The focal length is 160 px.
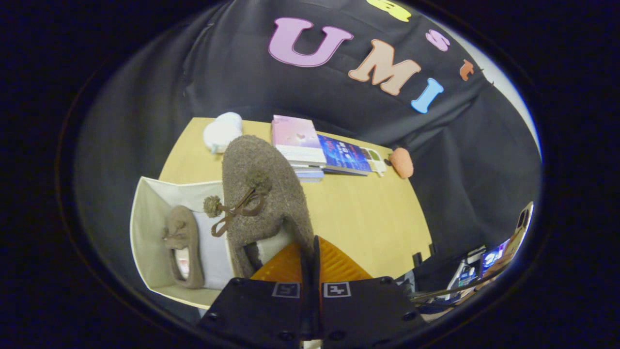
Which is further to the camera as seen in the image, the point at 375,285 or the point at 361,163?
the point at 361,163

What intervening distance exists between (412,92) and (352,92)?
0.395 metres

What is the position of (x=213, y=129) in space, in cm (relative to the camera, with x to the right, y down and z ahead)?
(-32.4, -19.0, 41.5)

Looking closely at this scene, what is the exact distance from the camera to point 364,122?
0.853 m

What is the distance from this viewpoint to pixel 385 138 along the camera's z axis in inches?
38.60

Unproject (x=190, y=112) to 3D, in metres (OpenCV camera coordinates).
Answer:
(-0.638, -0.405, 0.560)

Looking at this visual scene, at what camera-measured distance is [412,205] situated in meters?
0.698

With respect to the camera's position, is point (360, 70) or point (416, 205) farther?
point (416, 205)

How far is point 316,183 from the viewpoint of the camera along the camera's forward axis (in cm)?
54.3

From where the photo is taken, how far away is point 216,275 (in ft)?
0.821

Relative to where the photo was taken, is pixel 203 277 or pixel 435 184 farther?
pixel 435 184

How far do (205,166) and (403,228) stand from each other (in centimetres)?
79.5

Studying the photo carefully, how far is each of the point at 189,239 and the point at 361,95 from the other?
954 mm

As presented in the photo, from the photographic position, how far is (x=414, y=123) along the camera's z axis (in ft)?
2.869

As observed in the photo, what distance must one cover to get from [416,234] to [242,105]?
1079mm

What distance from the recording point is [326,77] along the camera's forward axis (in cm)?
57.9

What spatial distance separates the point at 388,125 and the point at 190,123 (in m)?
1.111

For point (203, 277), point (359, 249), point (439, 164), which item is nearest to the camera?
point (203, 277)

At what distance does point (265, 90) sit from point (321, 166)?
49.8 cm

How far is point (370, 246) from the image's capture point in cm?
46.5

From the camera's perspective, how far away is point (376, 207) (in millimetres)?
589

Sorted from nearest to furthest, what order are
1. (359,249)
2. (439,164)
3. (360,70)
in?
(359,249) → (360,70) → (439,164)

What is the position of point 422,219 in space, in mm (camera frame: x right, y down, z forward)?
(566, 230, 669)
